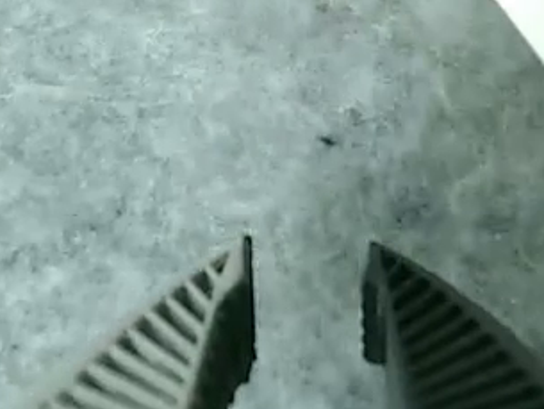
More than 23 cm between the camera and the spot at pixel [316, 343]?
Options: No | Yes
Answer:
No
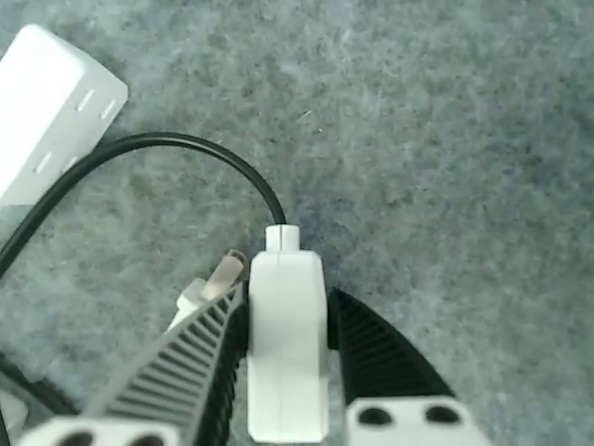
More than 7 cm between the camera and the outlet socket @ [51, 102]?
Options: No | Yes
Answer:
Yes
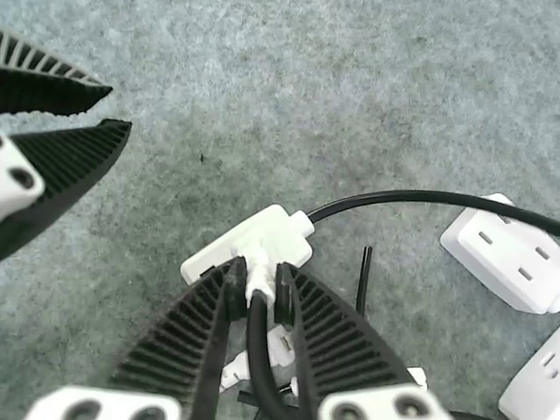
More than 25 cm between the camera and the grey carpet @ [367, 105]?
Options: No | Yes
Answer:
No
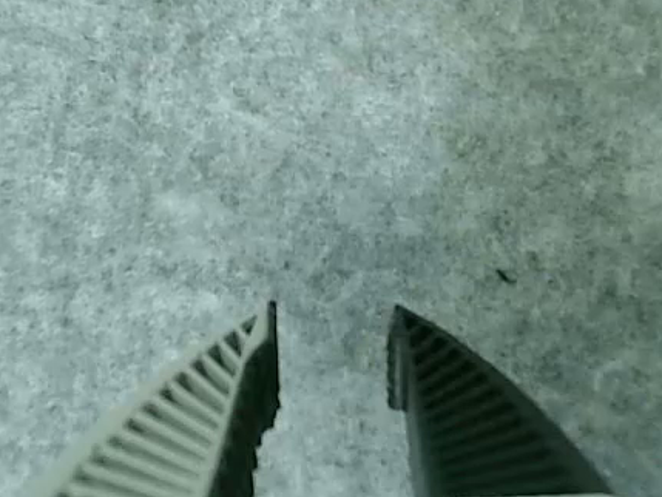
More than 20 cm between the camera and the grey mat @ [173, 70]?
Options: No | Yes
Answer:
No
